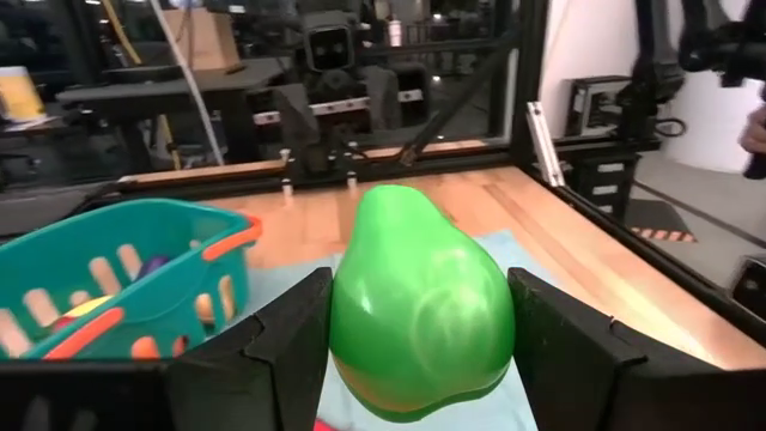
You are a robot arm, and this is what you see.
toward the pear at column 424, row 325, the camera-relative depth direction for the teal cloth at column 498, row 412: closer
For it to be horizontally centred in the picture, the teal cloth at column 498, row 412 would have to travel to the left.
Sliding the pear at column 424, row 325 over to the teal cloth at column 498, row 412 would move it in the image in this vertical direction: down.
